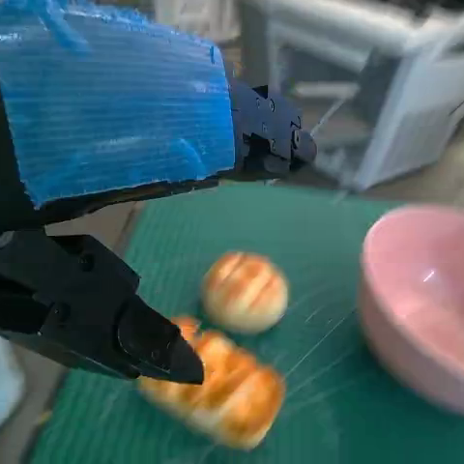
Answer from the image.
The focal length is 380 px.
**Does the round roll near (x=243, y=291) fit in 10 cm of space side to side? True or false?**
true

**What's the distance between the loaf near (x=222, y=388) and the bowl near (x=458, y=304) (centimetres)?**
about 27.4 cm

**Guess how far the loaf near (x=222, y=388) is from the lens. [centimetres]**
about 25.3 cm

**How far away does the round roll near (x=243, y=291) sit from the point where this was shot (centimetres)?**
about 32.0 cm

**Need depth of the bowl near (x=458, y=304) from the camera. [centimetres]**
about 38.8 cm

